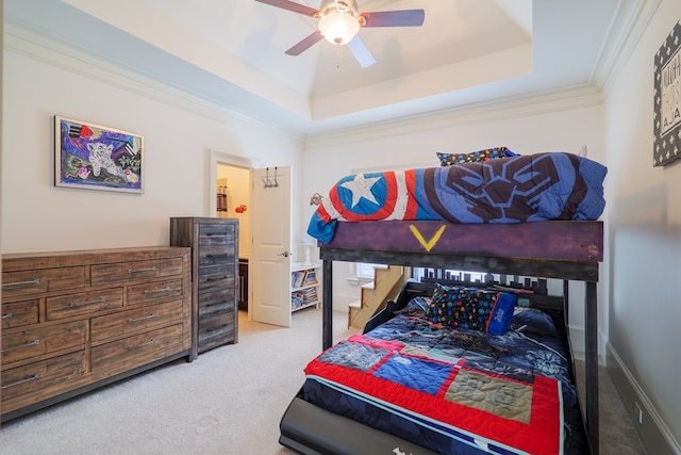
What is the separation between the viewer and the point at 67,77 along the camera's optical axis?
106 inches

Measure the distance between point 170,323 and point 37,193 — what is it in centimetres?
147

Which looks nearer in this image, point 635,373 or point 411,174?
point 411,174

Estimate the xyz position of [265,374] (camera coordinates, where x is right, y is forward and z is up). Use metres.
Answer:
(-0.66, 2.85, -1.28)

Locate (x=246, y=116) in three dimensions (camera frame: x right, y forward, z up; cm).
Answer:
(-122, 422, 143)

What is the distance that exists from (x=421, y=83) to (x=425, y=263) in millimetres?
2696

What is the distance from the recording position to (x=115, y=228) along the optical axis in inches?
118

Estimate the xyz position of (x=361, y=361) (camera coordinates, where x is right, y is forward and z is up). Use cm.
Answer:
(12, 196, -81)

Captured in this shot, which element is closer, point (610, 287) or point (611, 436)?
point (611, 436)

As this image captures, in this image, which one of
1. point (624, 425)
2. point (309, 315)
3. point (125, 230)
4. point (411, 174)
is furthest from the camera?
point (309, 315)

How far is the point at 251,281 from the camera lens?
4.45 m

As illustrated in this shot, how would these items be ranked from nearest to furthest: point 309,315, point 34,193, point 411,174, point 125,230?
point 411,174 → point 34,193 → point 125,230 → point 309,315

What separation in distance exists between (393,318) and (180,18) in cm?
326

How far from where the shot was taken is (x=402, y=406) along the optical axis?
1.62 m

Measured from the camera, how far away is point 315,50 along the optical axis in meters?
3.89

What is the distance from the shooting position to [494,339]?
2.36 meters

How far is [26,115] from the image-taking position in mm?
2488

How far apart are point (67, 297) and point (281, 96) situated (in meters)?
2.93

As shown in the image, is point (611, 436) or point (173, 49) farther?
point (173, 49)

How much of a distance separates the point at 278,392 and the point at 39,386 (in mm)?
1606

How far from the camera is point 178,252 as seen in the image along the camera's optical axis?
304cm

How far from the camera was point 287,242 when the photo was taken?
13.5 ft

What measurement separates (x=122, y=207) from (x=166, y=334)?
125 cm
